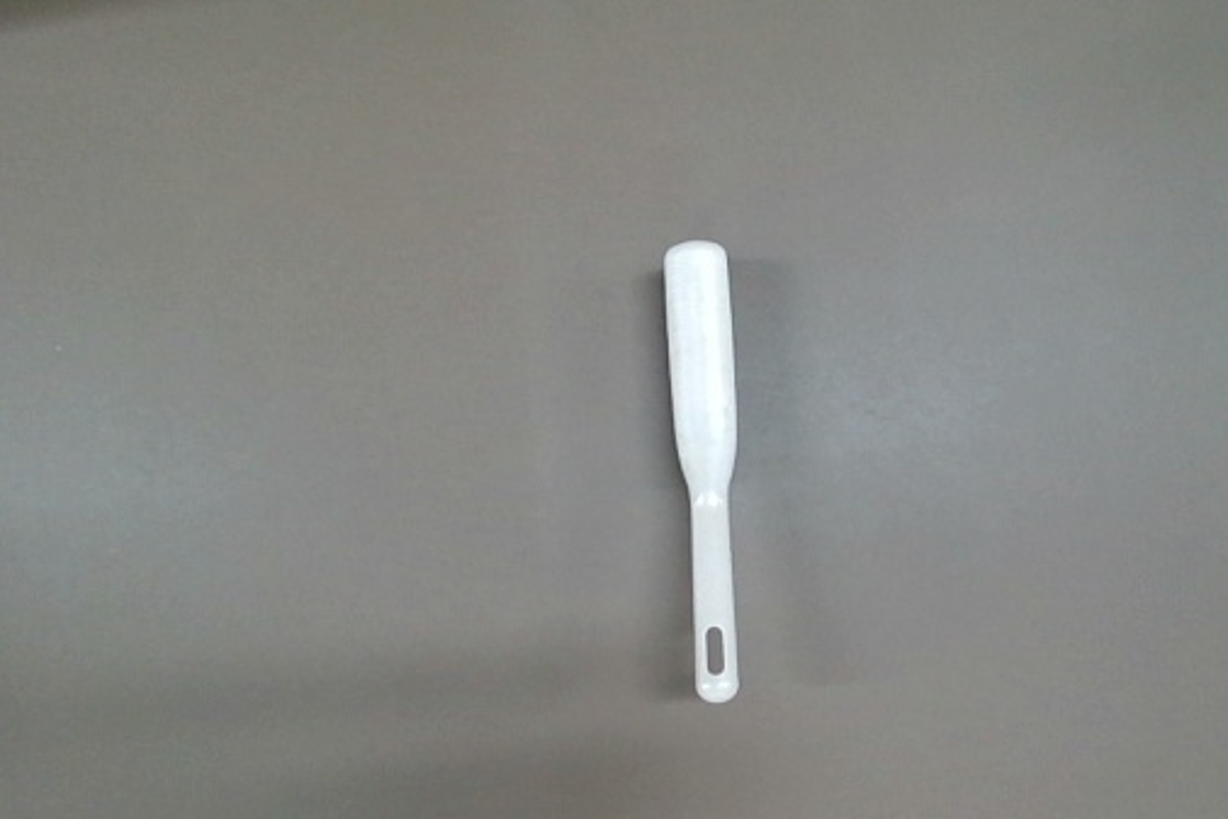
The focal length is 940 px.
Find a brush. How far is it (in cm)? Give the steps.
Pixel: (703, 465)
Opposite edges: (693, 241), (725, 702)
Span in pixels = √((725 − 693)² + (702 − 241)²) = 462 px
Real span ≈ 27.3 cm
Distance from the camera = focal length × real span ÷ span in pixels = 940 × 27.3 ÷ 462 = 55.5 cm
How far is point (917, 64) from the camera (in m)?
0.604
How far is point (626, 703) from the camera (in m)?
0.628
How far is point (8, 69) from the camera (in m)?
0.609
